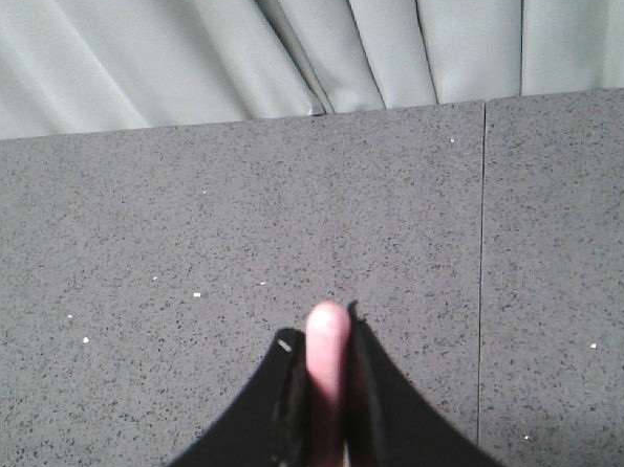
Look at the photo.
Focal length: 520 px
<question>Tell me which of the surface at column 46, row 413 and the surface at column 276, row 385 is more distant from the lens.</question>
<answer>the surface at column 46, row 413</answer>
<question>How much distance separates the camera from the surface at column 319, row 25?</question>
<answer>16.7 in</answer>
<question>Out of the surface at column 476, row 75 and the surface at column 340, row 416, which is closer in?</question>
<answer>the surface at column 340, row 416</answer>
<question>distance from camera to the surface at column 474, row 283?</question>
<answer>13.3 in</answer>
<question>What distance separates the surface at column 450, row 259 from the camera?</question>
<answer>14.0 in</answer>
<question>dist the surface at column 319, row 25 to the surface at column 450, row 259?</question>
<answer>8.7 in</answer>
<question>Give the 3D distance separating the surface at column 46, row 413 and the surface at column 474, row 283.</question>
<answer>12.0 in</answer>
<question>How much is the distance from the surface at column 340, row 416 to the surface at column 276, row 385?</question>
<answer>1.0 in</answer>
